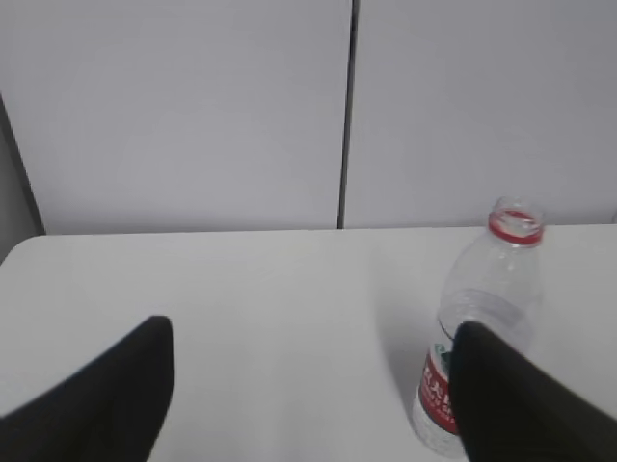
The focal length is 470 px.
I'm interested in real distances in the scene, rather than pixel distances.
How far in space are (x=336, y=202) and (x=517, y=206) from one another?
1.094 ft

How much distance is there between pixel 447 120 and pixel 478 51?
0.08 m

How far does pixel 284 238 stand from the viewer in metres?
0.60

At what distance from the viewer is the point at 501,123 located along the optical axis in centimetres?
57.1

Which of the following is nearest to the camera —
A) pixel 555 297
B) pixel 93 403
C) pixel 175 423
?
pixel 93 403

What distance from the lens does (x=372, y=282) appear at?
533 millimetres

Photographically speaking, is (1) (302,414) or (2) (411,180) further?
(2) (411,180)

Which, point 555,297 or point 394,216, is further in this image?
point 394,216

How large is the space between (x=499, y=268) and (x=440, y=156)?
1.066ft

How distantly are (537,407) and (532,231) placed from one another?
0.21 m

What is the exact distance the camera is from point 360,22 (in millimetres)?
487

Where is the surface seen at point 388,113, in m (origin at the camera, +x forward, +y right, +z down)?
(0.544, 0.092, -0.117)

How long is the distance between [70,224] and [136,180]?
4.34 inches

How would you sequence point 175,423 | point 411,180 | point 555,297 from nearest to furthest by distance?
point 175,423 → point 555,297 → point 411,180

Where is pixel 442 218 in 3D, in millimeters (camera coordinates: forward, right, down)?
(641, 180, 5)

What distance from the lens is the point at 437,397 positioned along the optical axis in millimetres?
339

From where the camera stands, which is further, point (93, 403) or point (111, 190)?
point (111, 190)

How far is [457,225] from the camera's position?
0.65 metres

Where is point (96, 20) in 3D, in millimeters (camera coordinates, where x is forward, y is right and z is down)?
(469, -207, -191)

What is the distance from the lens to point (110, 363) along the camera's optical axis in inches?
3.37

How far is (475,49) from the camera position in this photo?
0.52 m

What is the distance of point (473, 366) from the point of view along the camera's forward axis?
3.76 inches

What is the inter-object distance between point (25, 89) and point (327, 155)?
33.1cm
